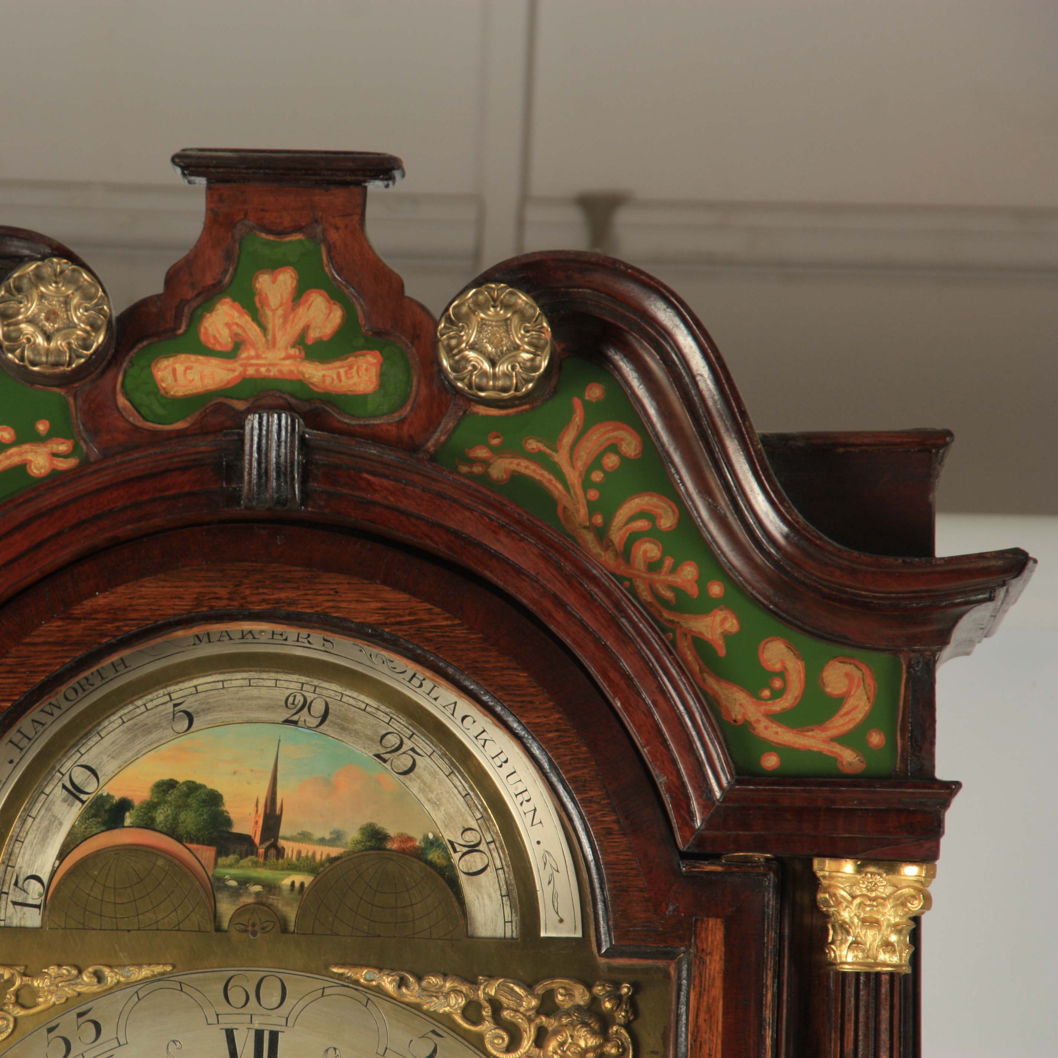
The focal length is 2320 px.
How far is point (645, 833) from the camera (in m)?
0.93
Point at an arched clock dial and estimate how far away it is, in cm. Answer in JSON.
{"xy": [295, 706], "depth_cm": 96.9}
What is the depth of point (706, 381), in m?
0.92
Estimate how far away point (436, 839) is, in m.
0.96
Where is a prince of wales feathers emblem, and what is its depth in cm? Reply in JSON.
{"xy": [269, 344], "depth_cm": 94.2}
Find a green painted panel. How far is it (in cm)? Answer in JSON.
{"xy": [684, 581], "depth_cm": 93.3}
